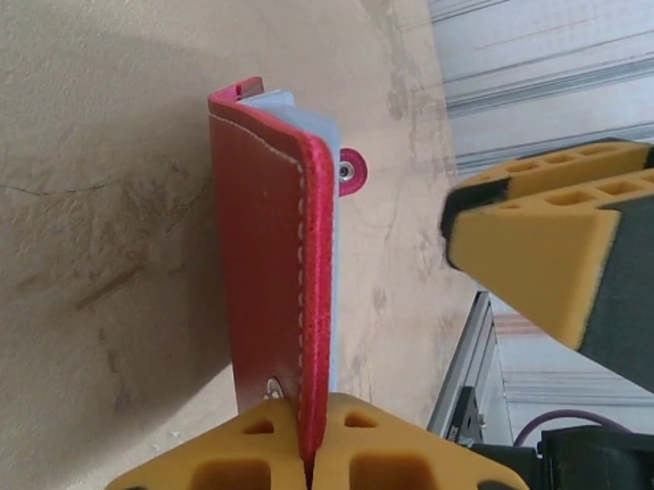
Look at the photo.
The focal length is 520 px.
Prompt: From where this photo was taken, how far away is the spot at (365, 464) in centimetres?
Response: 7.2 cm

Prompt: Estimate the real-world distance between the spot at (382, 478) and the spot at (179, 416). Give it in centimetres.
Response: 10.8 cm

Prompt: Find the distance between the spot at (478, 261) and the camera. Give it in centimetres.
Response: 14.4 cm

